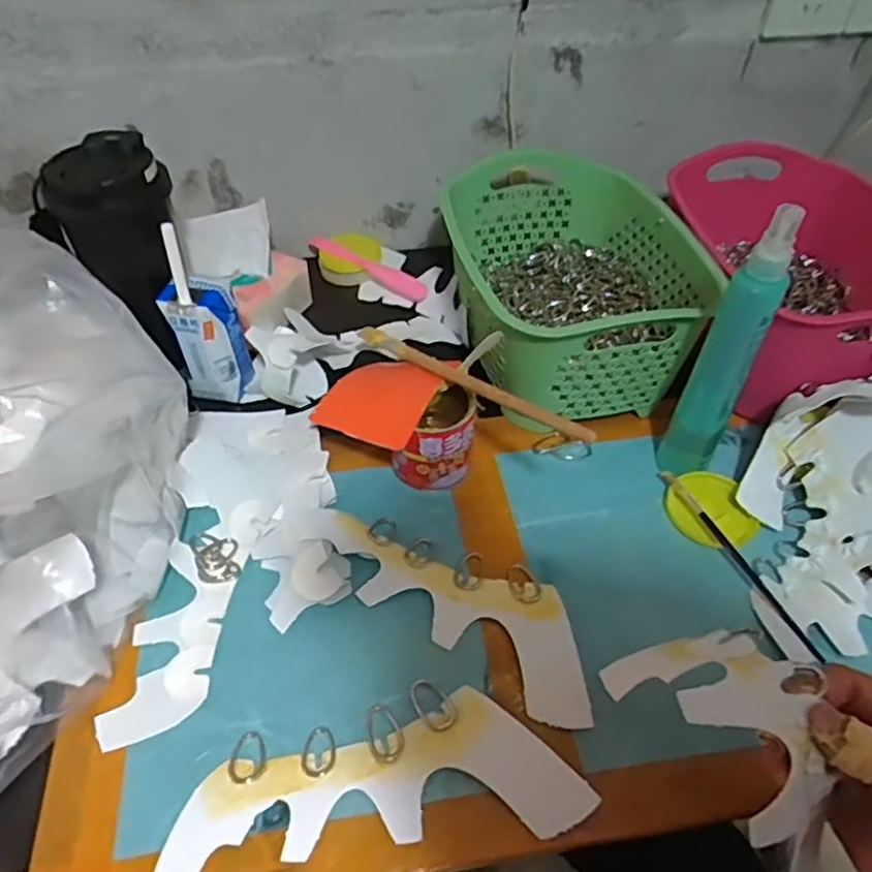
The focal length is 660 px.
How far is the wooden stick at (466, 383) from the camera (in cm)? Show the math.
Edges: (360, 330), (595, 439)
True span across the line of sight ≈ 18.7 cm
Apparent span = √((595 − 360)² + (439 − 330)²) = 259 px
Depth = focal length × true span / apparent span = 660 × 18.7 / 259 = 47.7 cm
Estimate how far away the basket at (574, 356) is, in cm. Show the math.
Edges: (459, 283), (727, 283)
True span across the line of sight ≈ 24.3 cm
Apparent span = 727 − 459 = 268 px
Depth = focal length × true span / apparent span = 660 × 24.3 / 268 = 59.8 cm
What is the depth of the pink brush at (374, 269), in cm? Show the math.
Edges: (314, 237), (425, 298)
True span across the line of sight ≈ 13.4 cm
Apparent span = √((425 − 314)² + (298 − 237)²) = 127 px
Depth = focal length × true span / apparent span = 660 × 13.4 / 127 = 69.6 cm
